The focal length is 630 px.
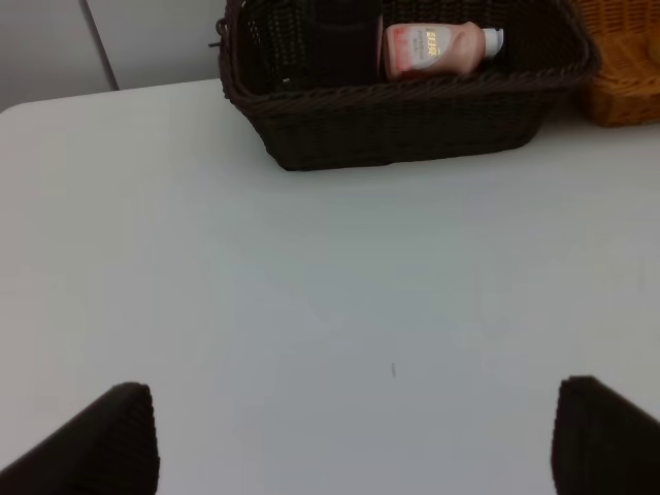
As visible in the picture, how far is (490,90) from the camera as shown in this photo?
0.398 m

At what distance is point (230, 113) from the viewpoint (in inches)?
20.39

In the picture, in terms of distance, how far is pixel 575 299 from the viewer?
386 mm

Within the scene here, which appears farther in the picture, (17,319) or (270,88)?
(270,88)

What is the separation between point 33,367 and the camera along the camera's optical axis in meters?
0.364

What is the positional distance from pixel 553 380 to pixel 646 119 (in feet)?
0.803

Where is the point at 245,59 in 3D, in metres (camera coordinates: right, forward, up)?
(-0.060, 0.459, 0.134)

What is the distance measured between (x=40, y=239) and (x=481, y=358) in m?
0.299

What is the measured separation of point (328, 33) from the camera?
0.459 meters

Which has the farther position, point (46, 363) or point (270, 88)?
point (270, 88)

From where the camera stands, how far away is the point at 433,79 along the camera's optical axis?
1.319 ft

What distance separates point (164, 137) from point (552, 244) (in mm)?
302

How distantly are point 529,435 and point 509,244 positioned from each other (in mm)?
132

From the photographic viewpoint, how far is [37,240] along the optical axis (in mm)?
429

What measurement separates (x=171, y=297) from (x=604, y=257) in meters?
0.278

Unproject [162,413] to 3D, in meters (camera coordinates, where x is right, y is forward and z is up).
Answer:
(-0.091, 0.343, -0.092)

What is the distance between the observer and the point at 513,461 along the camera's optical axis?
322 mm

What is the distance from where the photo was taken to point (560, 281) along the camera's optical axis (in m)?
0.396

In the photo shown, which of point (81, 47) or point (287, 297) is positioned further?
point (81, 47)

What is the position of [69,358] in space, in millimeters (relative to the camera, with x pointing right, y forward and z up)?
(-150, 367, -66)

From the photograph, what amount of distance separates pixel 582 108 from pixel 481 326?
22.7 cm
